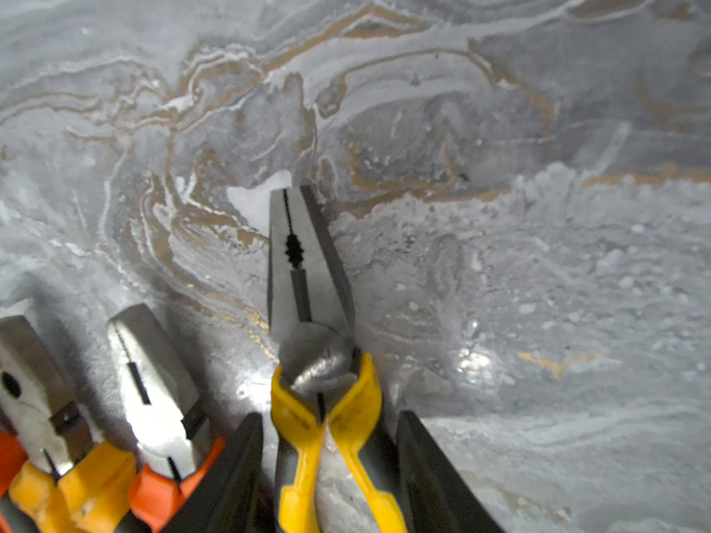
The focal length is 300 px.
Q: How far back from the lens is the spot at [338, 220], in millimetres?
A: 87 millimetres, roughly.
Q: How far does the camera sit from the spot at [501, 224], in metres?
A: 0.083 metres.
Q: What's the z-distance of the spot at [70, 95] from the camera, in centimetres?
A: Approximately 8.4 centimetres.
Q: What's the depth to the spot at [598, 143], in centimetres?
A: Somewhere near 7.6 centimetres.
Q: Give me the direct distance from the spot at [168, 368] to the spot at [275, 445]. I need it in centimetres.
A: Just about 4.9 centimetres.
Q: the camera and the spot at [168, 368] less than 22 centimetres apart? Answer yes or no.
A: yes
